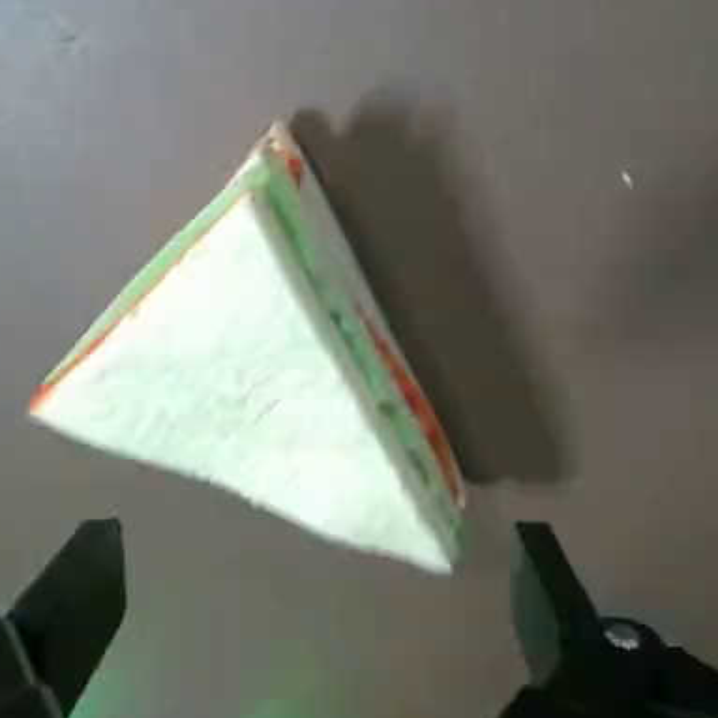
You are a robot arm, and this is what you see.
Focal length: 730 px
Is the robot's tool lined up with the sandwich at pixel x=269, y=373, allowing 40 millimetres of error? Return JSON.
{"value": true}

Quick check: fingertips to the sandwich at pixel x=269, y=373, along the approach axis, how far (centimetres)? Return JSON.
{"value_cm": 5.3}

